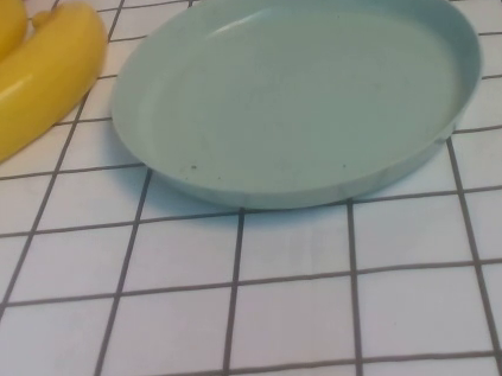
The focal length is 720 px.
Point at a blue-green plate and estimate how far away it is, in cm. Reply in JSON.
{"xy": [298, 87], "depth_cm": 39.7}
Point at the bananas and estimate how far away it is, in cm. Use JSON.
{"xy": [24, 94], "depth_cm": 37.6}
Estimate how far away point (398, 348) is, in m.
0.271
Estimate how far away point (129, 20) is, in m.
0.484
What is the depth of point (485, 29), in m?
0.424
